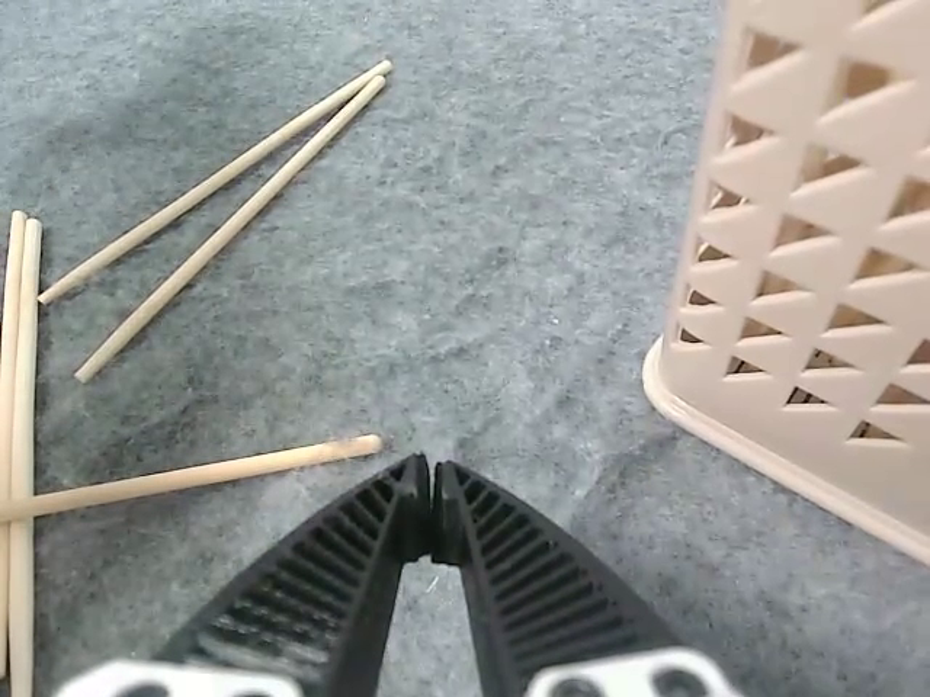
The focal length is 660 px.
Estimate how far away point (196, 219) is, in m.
0.261
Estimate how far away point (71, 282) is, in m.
0.248
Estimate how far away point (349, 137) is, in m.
0.279
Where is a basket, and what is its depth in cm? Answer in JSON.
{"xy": [789, 359], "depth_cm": 15.1}
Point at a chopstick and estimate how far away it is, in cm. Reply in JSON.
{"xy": [23, 392], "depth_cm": 21.5}
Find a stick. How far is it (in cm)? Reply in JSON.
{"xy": [221, 177], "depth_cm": 27.1}
